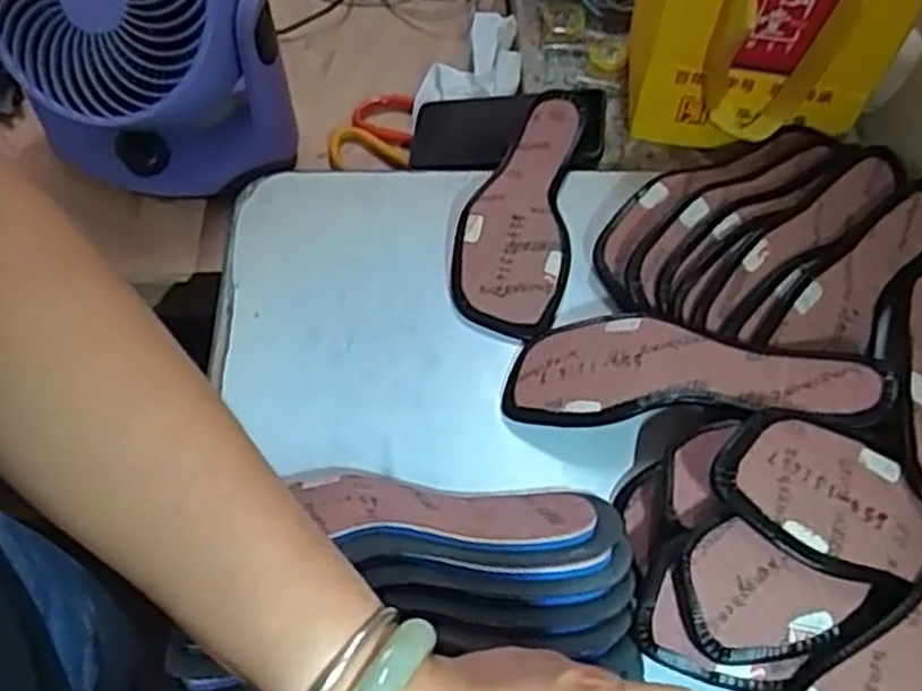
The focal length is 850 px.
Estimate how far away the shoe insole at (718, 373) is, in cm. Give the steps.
Edges: (504, 385), (886, 377)
Real span ≈ 23.9 cm
Span in pixels = √((886 - 504)² + (385 - 377)²) = 382 px
Distance = focal length · real span / span in pixels = 850 · 23.9 / 382 = 53.2 cm
